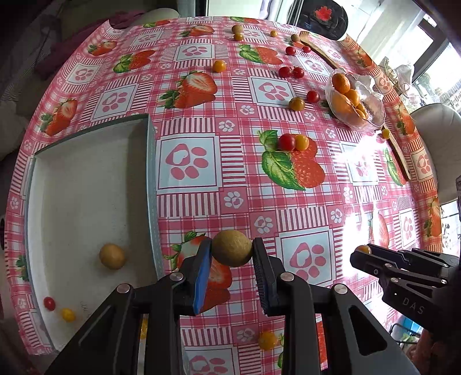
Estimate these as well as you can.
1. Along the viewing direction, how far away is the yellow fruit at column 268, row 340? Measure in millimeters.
136 mm.
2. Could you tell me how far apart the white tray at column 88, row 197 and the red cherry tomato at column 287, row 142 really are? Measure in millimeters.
247 mm.
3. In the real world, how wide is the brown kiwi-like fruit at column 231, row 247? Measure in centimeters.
2.5 cm.
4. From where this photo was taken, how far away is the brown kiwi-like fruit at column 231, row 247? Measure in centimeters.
10.4 cm.
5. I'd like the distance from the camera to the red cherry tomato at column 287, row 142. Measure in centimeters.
19.6 cm.
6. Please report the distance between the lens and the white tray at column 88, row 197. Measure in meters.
0.162 m.
